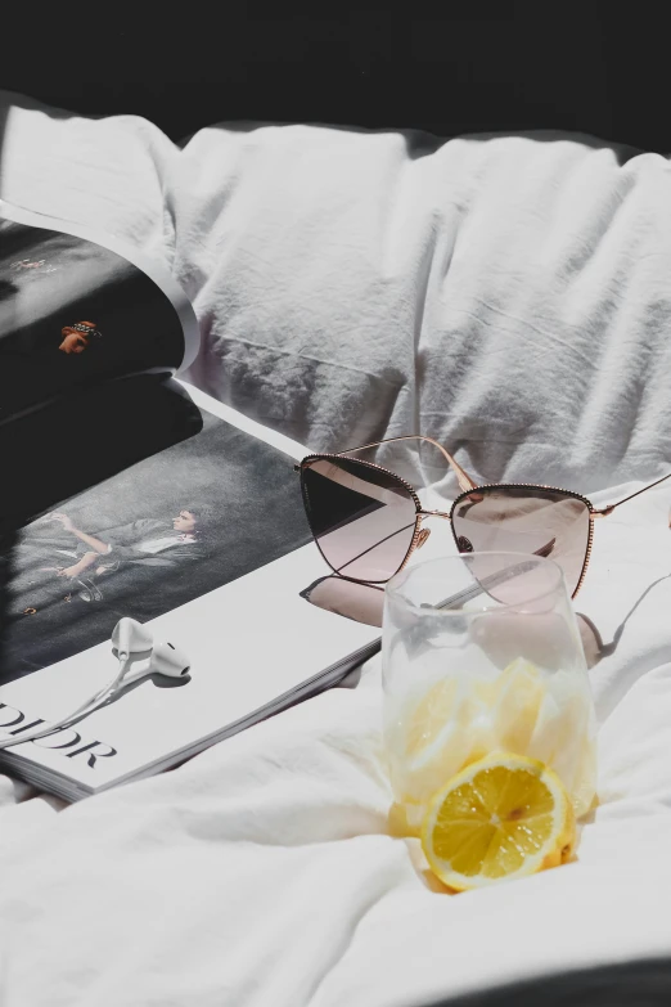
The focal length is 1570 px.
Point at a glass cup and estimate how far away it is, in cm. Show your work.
Position in the image: (482, 674)
Endpoints: (472, 553), (490, 751)
Size in the image = sqrt((490 - 472)^2 + (751 - 553)^2) = 199 px
Actual size: about 7.2 cm
Distance = focal length * actual size / size in the image = 1570 * 7.2 / 199 = 56.8 cm
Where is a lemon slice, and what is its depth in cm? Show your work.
Position in the image: (498, 823)
Endpoints: (424, 853), (567, 795)
Size in the image = sqrt((567 - 424)^2 + (853 - 795)^2) = 154 px
Actual size: about 5.3 cm
Distance = focal length * actual size / size in the image = 1570 * 5.3 / 154 = 54.0 cm
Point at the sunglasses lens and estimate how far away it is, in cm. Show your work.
Position in the image: (525, 529)
Endpoints: (453, 516), (589, 538)
Size in the image = sqrt((589 - 453)^2 + (538 - 516)^2) = 138 px
Actual size: about 6.3 cm
Distance = focal length * actual size / size in the image = 1570 * 6.3 / 138 = 71.7 cm
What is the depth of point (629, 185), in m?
0.882
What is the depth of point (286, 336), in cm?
89.1
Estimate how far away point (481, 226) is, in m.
0.878
